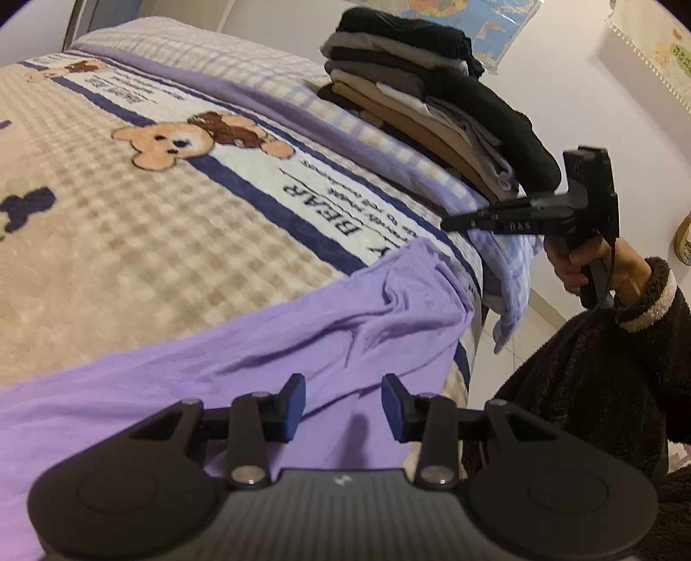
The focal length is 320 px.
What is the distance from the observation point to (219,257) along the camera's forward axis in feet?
0.756

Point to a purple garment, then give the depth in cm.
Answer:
(268, 345), 18.9 cm

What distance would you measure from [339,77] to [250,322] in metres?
0.485

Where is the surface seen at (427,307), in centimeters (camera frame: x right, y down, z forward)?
(7.4, 0.3, 27.9)

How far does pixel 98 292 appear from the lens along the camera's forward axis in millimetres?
161

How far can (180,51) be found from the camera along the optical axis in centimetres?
51.2

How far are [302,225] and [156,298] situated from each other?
0.164m

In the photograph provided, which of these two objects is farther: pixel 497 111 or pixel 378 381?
pixel 497 111

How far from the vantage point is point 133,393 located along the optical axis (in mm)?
130

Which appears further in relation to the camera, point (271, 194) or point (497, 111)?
point (497, 111)

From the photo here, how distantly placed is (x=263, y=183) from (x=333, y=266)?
0.430 feet

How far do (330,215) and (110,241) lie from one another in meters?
0.221

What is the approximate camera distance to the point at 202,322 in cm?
18.7

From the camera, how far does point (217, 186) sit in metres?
0.292

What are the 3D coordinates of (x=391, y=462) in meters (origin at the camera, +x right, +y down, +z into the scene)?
(0.029, 0.094, 0.174)

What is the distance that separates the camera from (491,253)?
0.513 m

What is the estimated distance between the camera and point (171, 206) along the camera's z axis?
24.3 centimetres

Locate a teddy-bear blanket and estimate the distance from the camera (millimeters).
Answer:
[130, 225], 208 millimeters

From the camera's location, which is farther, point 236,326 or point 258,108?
point 258,108
